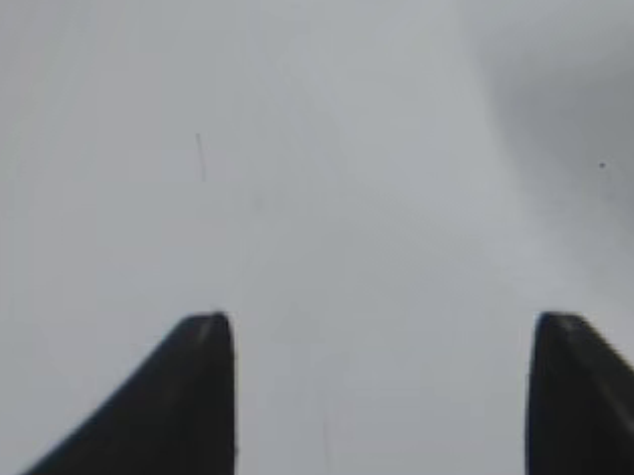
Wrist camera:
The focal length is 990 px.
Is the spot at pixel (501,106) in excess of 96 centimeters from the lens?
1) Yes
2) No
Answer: 2)
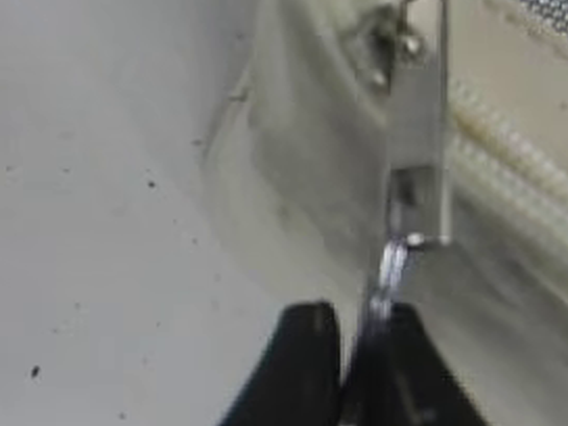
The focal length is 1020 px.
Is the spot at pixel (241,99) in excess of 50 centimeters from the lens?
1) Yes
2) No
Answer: 2)
